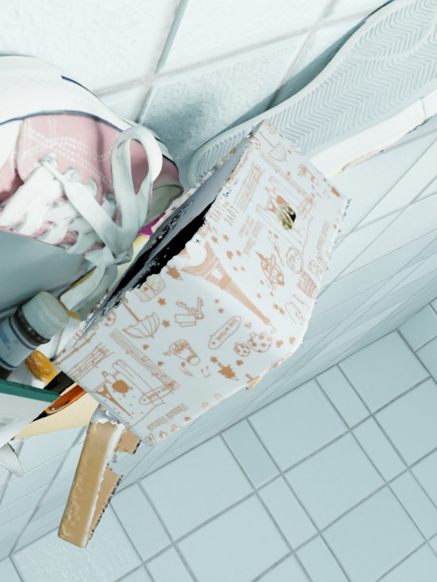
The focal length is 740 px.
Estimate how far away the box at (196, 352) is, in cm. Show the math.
Edge pixels: (347, 206), (73, 482)
True span ≈ 25.5 cm
Span in pixels = √((347 − 73)² + (482 − 206)²) = 389 px
Depth = focal length × true span ÷ span in pixels = 740 × 25.5 ÷ 389 = 48.5 cm
